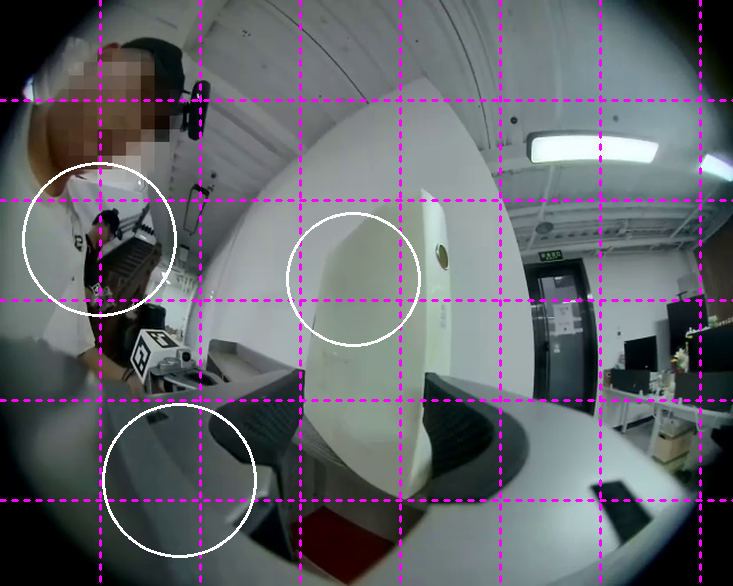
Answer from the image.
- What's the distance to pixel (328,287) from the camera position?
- Pixel (328,287) sits about 8.8 inches away.
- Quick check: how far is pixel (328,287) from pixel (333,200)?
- About 18.4 inches, straight-line.
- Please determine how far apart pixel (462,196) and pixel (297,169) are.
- Best guess: 46.4 inches.
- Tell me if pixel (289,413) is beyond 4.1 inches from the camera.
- No
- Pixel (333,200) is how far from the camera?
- It's roughly 22.3 inches from the lens.
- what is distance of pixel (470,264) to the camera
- I'd say 10.5 inches.
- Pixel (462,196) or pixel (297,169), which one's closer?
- Pixel (462,196) is nearer.
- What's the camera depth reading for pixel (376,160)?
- Estimated at 20.2 inches.
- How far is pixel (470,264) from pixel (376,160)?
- ~19.4 inches
